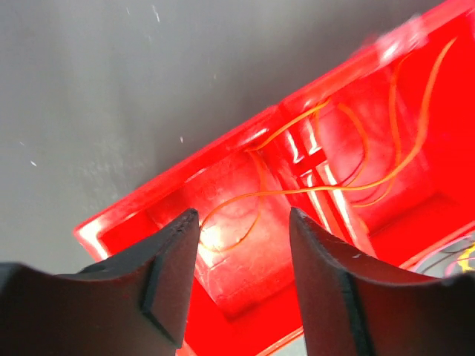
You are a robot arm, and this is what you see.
(1) Determine whether the red tray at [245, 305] is within 7.1 cm of the end-effector fingertips.
Solution: no
